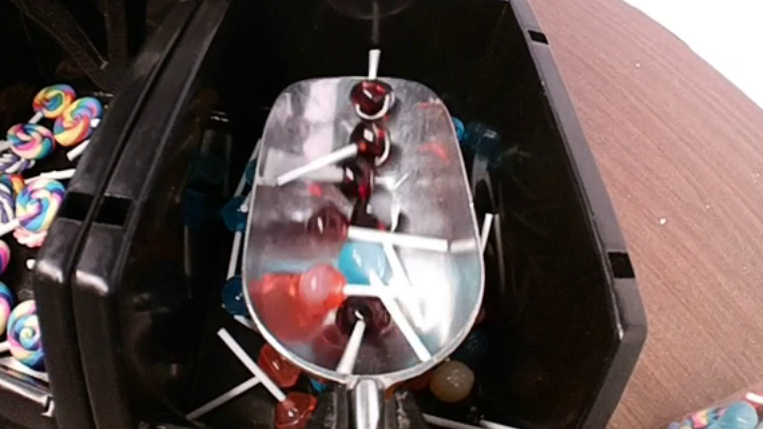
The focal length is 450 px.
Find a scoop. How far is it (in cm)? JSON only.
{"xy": [374, 337], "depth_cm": 10.4}
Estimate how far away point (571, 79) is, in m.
0.309
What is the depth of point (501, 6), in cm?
17.1
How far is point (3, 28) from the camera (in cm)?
16.2
